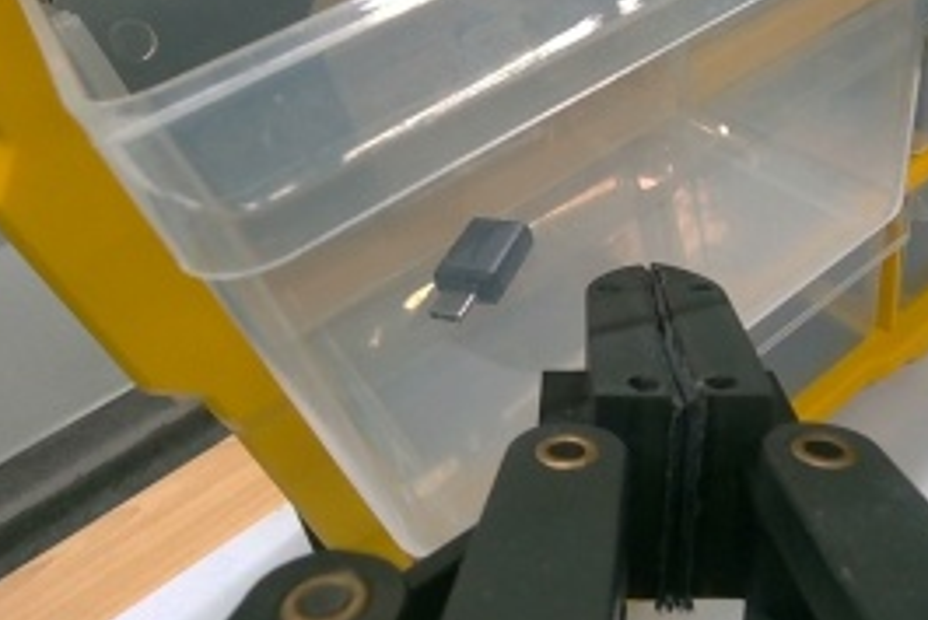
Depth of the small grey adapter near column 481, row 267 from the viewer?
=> 0.145 meters
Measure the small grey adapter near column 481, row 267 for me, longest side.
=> 0.024 meters
